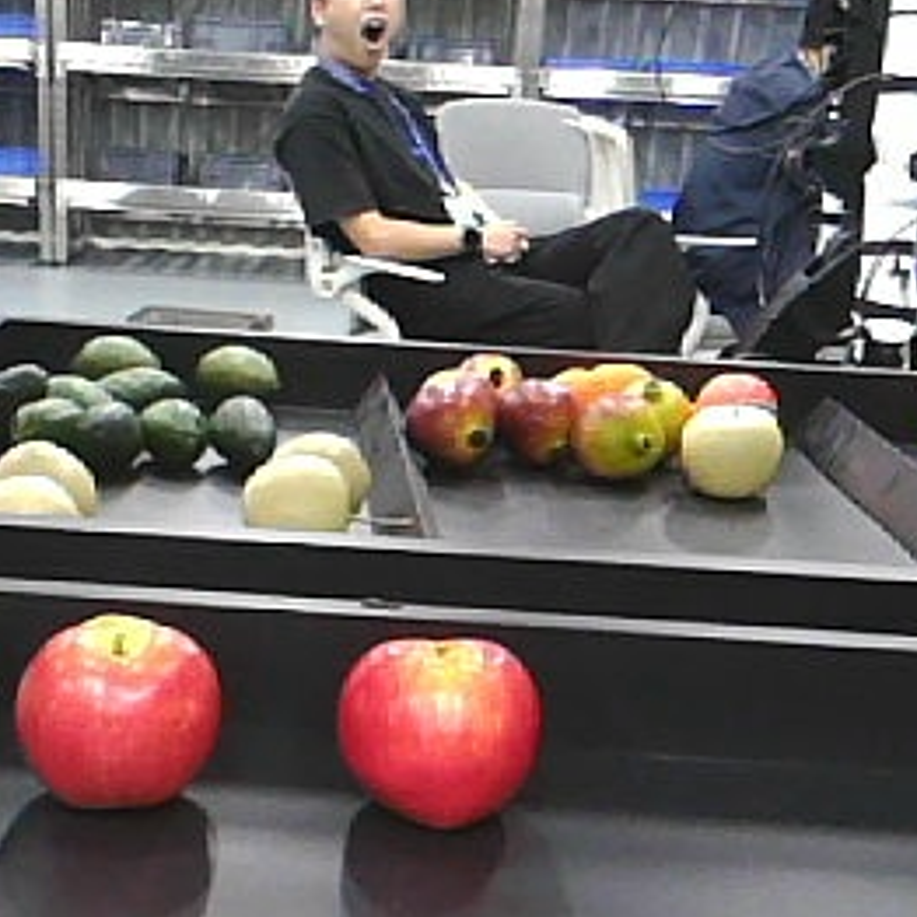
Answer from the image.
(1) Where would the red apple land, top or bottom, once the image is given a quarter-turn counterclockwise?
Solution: bottom
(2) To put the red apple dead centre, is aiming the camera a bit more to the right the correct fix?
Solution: no
